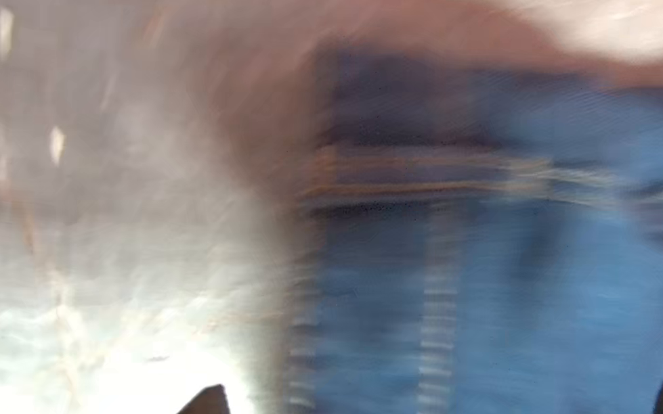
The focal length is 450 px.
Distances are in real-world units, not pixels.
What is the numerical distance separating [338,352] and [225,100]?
9.1 centimetres

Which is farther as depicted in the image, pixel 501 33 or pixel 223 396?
pixel 501 33

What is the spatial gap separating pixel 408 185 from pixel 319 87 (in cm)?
4.7

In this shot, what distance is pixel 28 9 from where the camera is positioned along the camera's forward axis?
14.2 centimetres

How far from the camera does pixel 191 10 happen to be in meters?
0.15

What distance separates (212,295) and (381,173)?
0.07m

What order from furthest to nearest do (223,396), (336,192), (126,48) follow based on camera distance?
(336,192) > (126,48) > (223,396)

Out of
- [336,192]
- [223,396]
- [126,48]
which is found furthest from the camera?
[336,192]

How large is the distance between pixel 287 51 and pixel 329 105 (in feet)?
0.07

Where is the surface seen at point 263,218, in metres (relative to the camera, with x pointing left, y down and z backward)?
(0.021, 0.003, -0.165)

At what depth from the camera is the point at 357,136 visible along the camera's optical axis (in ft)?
0.55

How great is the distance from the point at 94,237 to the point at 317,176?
0.07 m

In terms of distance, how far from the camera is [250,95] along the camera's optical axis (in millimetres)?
158

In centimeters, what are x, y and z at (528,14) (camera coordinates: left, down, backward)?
(-8.4, -7.7, -17.6)

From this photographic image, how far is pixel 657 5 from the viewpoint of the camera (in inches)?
7.53

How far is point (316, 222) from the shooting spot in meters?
0.17

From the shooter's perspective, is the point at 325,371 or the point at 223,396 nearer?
the point at 223,396

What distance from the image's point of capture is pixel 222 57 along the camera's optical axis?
0.15 meters

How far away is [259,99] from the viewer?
0.16 meters

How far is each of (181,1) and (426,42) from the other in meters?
0.08

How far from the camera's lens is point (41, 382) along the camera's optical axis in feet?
0.52

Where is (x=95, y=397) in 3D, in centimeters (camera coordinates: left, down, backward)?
(6.6, 5.1, -16.3)
